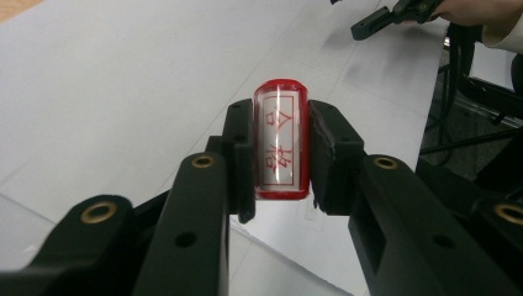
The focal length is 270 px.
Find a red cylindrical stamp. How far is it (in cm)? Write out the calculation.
Location: (280, 95)
Opposite edges: (280, 79), (282, 199)
Size in the image = √((282 - 280)² + (199 - 79)²) = 120 px
True size ≈ 4.6 cm
Distance = focal length × true size / size in the image = 270 × 4.6 / 120 = 10.3 cm
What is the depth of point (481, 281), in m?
0.045
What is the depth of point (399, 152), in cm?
27.2
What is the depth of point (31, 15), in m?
0.333
